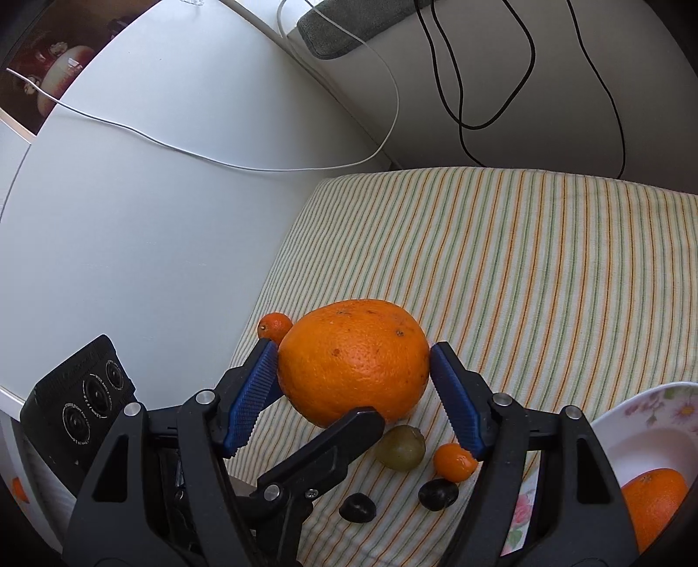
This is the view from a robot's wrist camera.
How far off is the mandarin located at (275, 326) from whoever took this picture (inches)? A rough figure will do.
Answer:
It's 10 inches away.
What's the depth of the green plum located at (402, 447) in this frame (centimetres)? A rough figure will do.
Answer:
Maybe 13 centimetres.
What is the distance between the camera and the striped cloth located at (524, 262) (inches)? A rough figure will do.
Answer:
That's 6 inches.
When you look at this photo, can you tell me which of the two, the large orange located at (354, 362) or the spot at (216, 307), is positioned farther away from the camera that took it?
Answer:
The spot at (216, 307) sits farther back.
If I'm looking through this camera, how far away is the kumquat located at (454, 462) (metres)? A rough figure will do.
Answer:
About 0.11 metres from the camera.
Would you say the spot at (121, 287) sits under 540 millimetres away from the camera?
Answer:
Yes.
